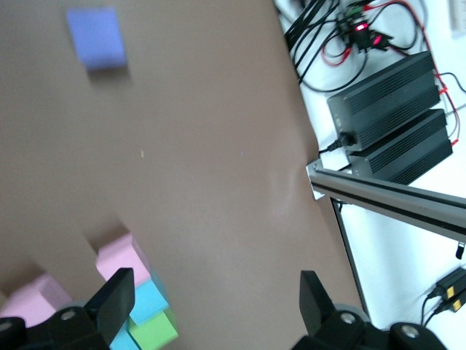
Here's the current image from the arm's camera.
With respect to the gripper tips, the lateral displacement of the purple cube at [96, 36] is 0.174 m left.
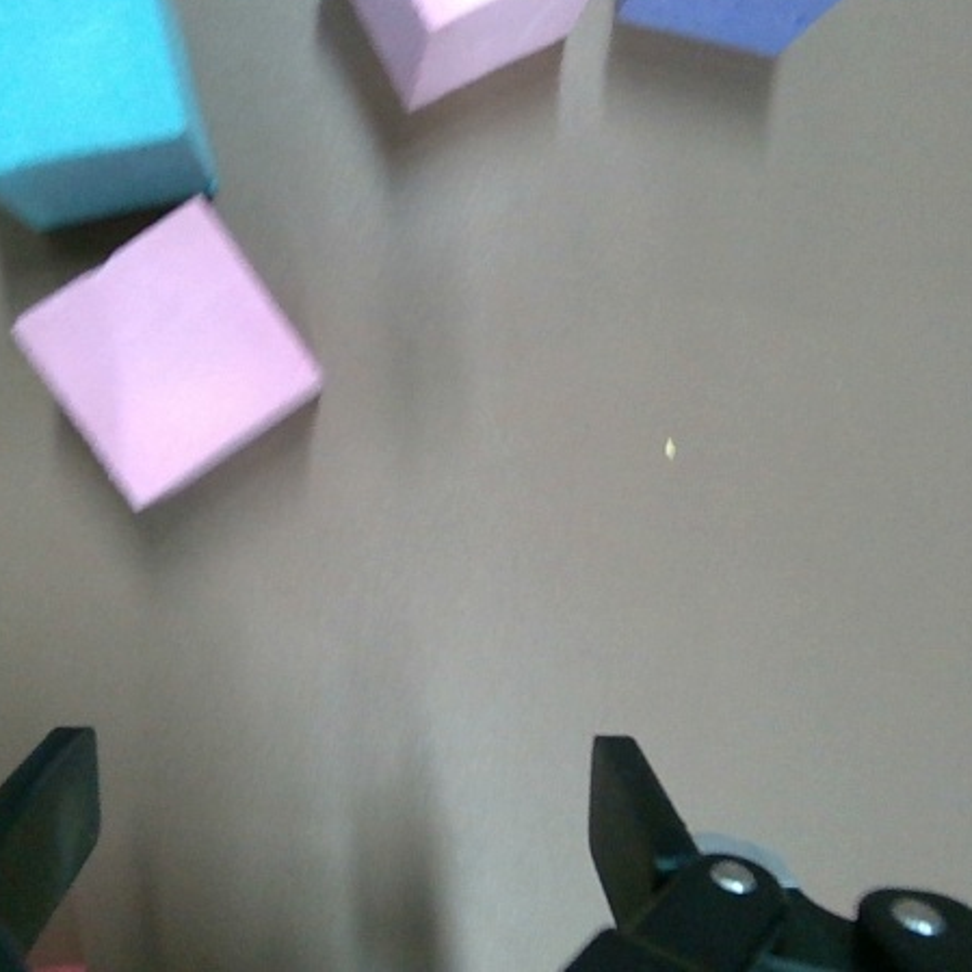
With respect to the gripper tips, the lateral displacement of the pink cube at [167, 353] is 0.052 m left.
